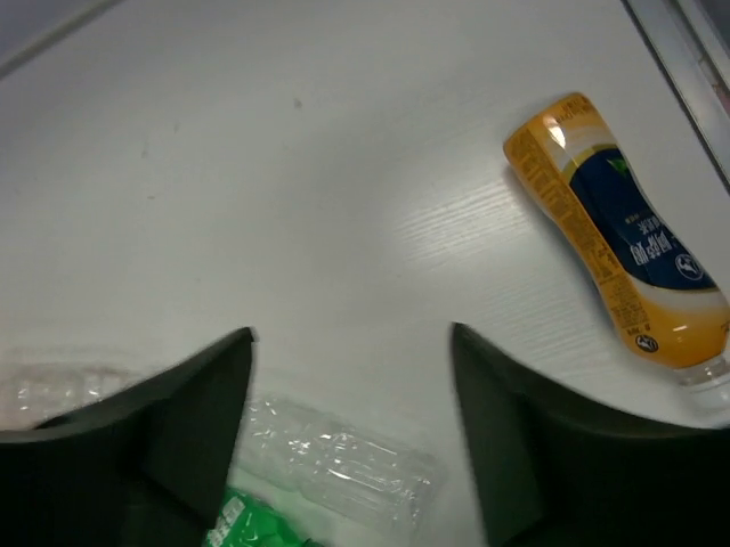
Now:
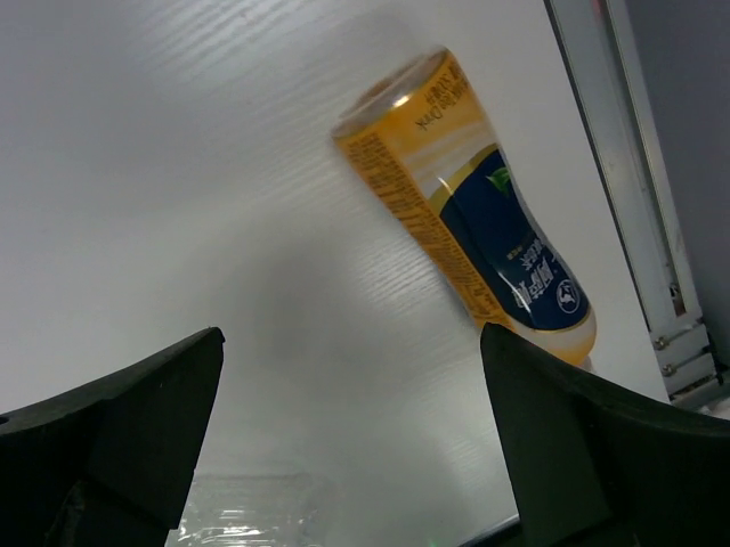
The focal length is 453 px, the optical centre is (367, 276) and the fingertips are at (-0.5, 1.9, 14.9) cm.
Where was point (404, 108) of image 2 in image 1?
[546, 111]
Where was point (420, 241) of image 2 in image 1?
[556, 214]
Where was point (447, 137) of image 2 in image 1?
[576, 130]
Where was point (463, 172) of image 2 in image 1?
[587, 153]
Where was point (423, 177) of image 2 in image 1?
[558, 155]
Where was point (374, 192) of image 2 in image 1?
[526, 177]
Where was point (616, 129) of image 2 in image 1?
out of view
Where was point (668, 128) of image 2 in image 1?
out of view
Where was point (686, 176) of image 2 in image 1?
out of view
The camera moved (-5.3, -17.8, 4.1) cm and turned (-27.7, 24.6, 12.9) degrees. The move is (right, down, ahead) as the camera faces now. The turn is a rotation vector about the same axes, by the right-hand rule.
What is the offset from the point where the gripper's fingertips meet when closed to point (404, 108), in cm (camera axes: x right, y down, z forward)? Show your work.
Same point in image 1: (546, 111)
Lens distortion: small
Corrected for the turn = (546, 111) rotated by (27.7, -24.6, -12.9) degrees = (284, -225)
Shift in y = -225 − 108 = -333 px
Pixels from centre = -225 − 276 = -501 px
Depth = (focal length × move down − pixels from centre × move ahead) ÷ shift = (453 × (-17.8) − (-501) × 4.1) ÷ (-333) = (-8063.4 − (-2054.1)) ÷ (-333) = -6009.3 ÷ (-333) = 18.0 cm
Right of the camera = (x − centre x) × depth ÷ focal length = (404 − 367) × 18.0 ÷ 453 = 1.5 cm
Down from the camera = (y − centre y) × depth ÷ focal length = (108 − 276) × 18.0 ÷ 453 = -6.7 cm
Offset = (right, down, depth) − fingertips = (1.5, -6.7, 18.0) − (-0.5, 1.9, 14.9) = (2.0, -8.6, 3.1) cm
Between the fingers? no
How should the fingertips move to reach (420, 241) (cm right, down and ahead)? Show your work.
Same point in image 1: (556, 214)
Lens distortion: small
Corrected for the turn = (556, 214) rotated by (27.7, -24.6, -12.9) degrees = (319, -59)
Shift in y = -59 − 241 = -300 px
Pixels from centre = -59 − 276 = -335 px
Depth = (focal length × move down − pixels from centre × move ahead) ÷ shift = (453 × (-17.8) − (-335) × 4.1) ÷ (-300) = (-8063.4 − (-1373.5)) ÷ (-300) = -6689.9 ÷ (-300) = 22.3 cm
Right of the camera = (x − centre x) × depth ÷ focal length = (420 − 367) × 22.3 ÷ 453 = 2.6 cm
Down from the camera = (y − centre y) × depth ÷ focal length = (241 − 276) × 22.3 ÷ 453 = -1.7 cm
Offset = (right, down, depth) − fingertips = (2.6, -1.7, 22.3) − (-0.5, 1.9, 14.9) = (3.1, -3.6, 7.4) cm
Between the fingers? no
